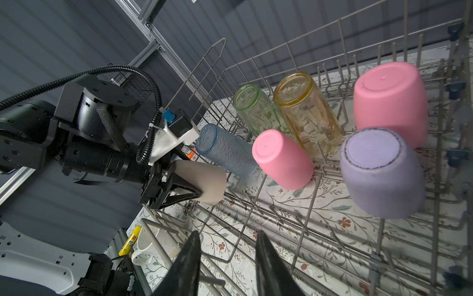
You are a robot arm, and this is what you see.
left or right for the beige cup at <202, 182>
left
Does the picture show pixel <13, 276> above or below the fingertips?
below
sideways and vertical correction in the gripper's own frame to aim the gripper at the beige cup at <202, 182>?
1.8 inches to the left / 4.5 inches down
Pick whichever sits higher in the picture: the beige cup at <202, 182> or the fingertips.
the beige cup at <202, 182>
